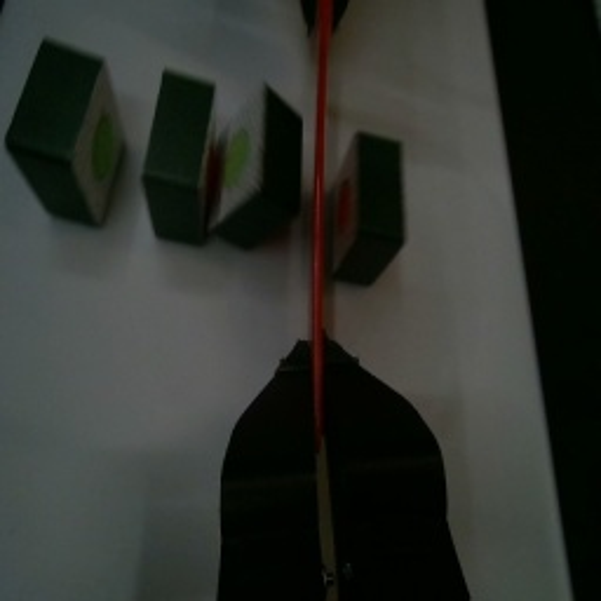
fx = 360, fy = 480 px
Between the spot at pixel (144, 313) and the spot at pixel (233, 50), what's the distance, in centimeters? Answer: 11.3
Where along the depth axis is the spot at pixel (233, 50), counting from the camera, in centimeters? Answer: 18.7
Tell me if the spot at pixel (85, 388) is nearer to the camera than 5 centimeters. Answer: No
